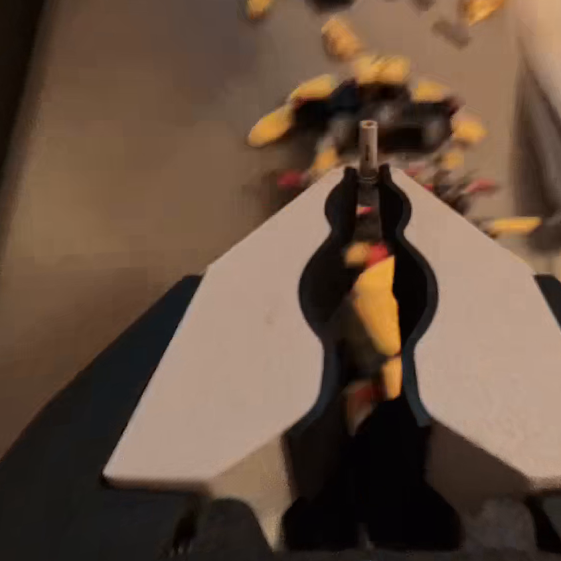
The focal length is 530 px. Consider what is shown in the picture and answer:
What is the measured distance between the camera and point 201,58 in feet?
0.897

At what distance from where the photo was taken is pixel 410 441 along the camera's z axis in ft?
0.700

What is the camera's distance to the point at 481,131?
0.273m

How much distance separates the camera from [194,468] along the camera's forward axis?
0.230ft

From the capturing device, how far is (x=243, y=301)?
93 millimetres
